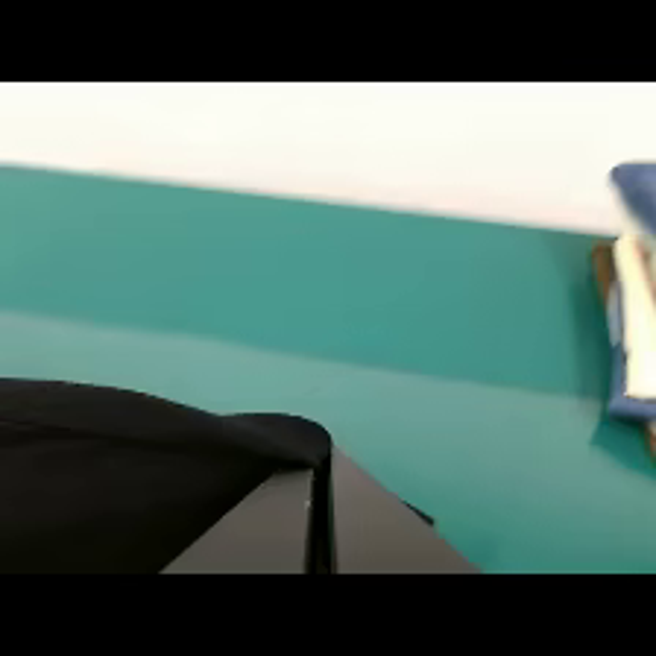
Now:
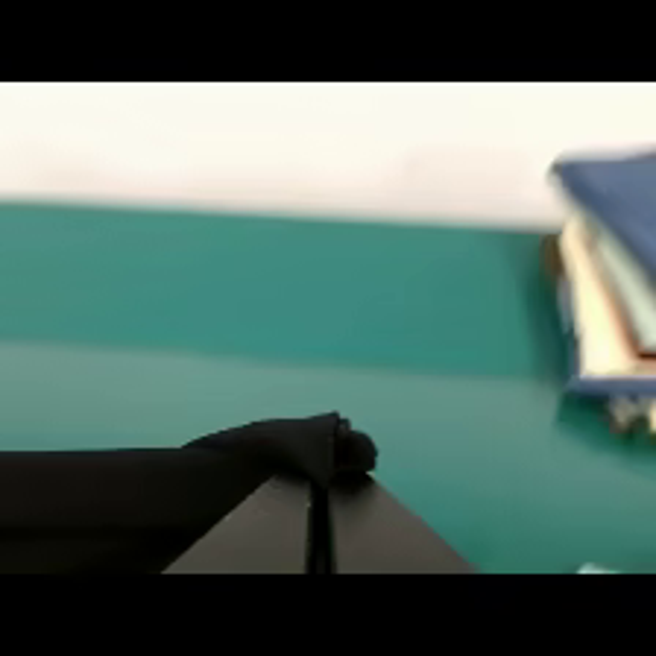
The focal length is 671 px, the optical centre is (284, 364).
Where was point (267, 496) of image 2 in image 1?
on the gripper
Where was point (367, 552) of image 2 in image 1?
on the gripper
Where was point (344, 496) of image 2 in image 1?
on the gripper
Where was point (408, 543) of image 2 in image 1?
on the gripper
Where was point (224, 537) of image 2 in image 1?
on the gripper
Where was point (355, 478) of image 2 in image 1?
on the gripper
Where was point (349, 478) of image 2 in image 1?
on the gripper
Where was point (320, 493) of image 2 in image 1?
on the gripper
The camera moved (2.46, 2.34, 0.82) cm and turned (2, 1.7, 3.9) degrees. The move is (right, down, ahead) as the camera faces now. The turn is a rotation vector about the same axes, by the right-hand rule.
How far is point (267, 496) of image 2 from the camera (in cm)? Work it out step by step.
Match in image 1: it moves with the camera, so can't triangulate
Estimated depth ~ 13.2 cm
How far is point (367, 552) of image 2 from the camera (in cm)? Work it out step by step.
Match in image 1: it moves with the camera, so can't triangulate
Estimated depth ~ 10.8 cm
